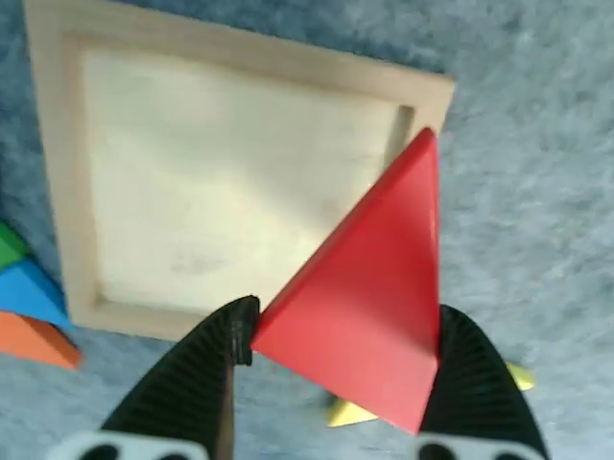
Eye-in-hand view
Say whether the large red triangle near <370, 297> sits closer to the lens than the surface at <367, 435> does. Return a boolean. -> true
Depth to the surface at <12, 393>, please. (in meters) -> about 0.213 m
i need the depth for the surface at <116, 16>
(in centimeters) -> about 11.9 cm
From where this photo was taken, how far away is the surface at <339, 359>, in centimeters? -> about 10.9 cm
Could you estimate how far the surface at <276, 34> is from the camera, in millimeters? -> about 128 mm
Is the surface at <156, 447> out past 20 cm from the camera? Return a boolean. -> false
